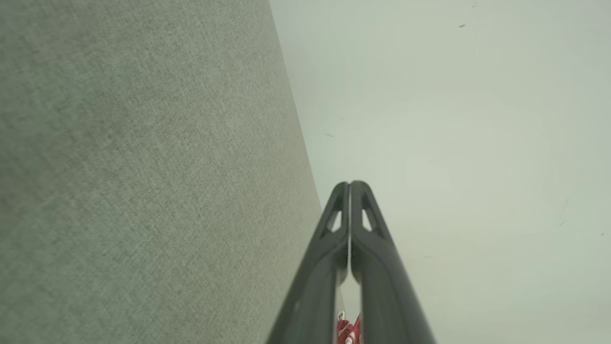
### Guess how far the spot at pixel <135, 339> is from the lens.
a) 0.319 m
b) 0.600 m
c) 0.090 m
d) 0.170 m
d

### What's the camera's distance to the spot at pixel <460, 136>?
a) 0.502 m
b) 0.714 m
a

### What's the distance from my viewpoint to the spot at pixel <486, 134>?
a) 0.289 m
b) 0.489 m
b

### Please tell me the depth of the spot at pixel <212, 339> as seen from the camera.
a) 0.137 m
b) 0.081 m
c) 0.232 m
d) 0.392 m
c

